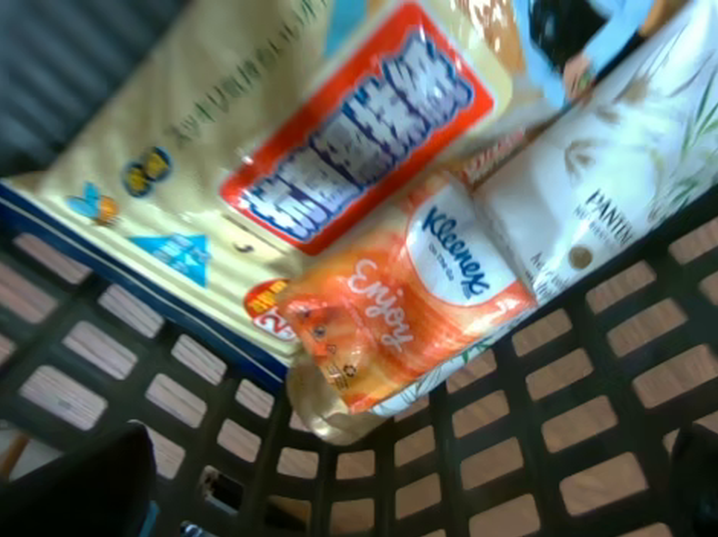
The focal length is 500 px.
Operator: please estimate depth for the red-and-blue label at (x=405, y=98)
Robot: 15.2 centimeters.
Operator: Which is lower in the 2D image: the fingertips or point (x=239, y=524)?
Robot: Point (x=239, y=524).
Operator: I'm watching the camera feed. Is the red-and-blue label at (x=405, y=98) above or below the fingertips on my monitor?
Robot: Above.
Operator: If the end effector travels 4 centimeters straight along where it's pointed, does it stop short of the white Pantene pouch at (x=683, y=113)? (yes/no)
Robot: Yes.
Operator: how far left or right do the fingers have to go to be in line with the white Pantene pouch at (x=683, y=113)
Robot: Right 9.5 centimeters.
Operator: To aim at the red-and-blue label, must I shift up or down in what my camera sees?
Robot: Up.
